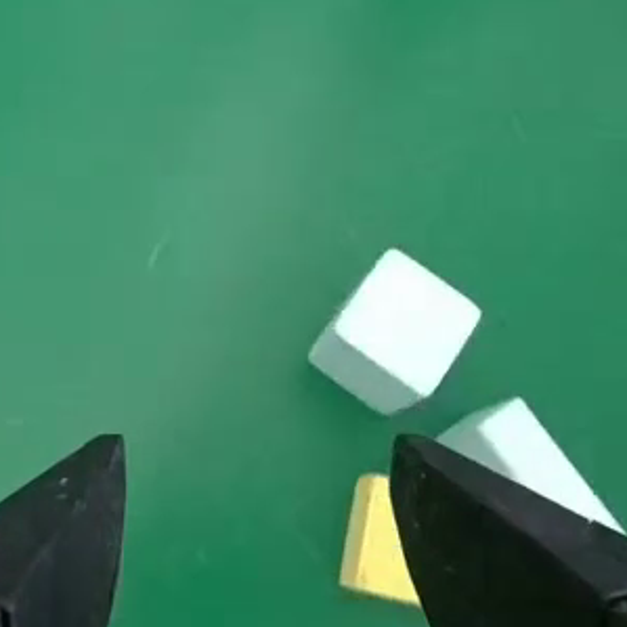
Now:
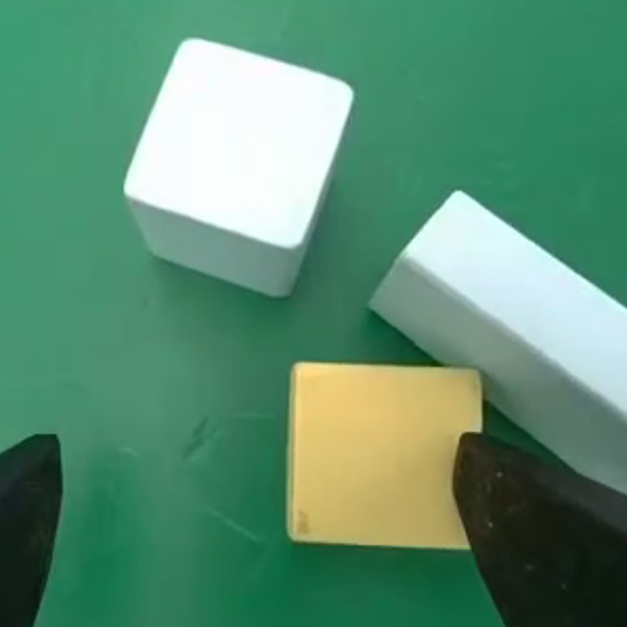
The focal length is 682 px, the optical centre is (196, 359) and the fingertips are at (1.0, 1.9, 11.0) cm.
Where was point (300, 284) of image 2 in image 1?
[402, 412]
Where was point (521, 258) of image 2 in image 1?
[544, 449]
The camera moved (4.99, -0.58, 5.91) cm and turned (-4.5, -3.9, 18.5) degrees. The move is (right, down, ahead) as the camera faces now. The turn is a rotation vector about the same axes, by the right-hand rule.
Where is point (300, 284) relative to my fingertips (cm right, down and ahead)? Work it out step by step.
Match in image 1: (402, 412)
Lens distortion: small
With the camera's turn undone = (402, 412) rotated by (4.5, 3.9, -18.5) degrees = (451, 283)
Shift in x = 451 − 300 = 151 px
Pixels from centre = 451 − 196 = 255 px
Depth = (focal length × move right − pixels from centre × move ahead) / shift = (682 × 4.99 − 255 × 5.91) / 151 = (3403.18 − 1507.05) / 151 = 1896.13 / 151 = 12.6 cm
Right of the camera = (x − centre x) × depth / focal length = (300 − 196) × 12.6 / 682 = 1.9 cm
Down from the camera = (y − centre y) × depth / focal length = (284 − 359) × 12.6 / 682 = -1.4 cm
Offset = (right, down, depth) − fingertips = (1.9, -1.4, 12.6) − (1.0, 1.9, 11.0) = (0.9, -3.3, 1.6) cm
Between the fingers? no
